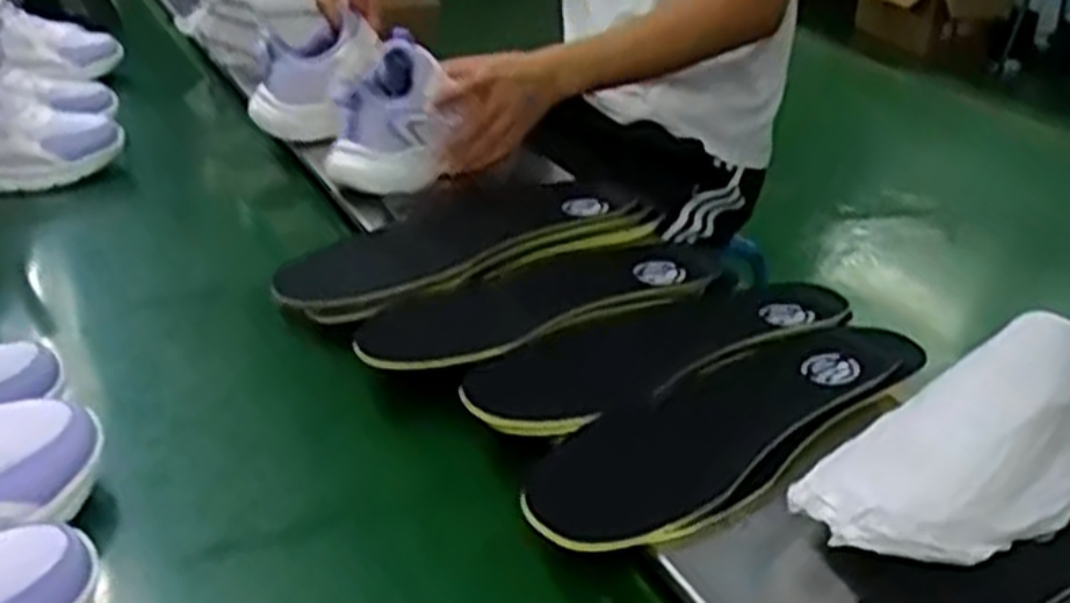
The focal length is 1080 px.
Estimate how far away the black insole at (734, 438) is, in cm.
69.7
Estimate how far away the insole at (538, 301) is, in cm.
82.8
